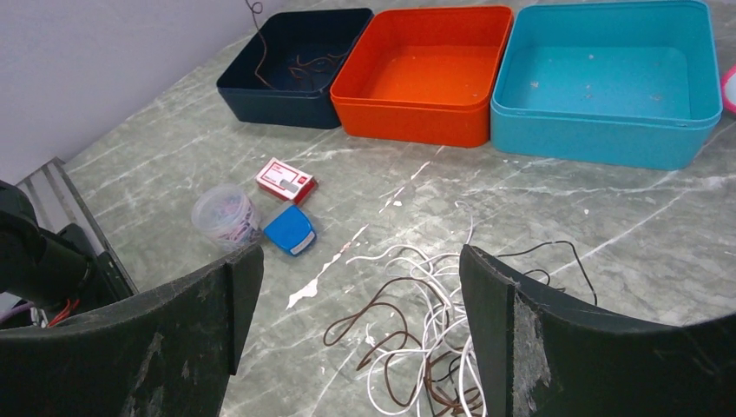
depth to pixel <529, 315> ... 82 millimetres.
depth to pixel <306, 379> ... 317 millimetres.
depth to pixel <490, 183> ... 384 millimetres.
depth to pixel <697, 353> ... 43 millimetres.
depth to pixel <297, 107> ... 475 millimetres.
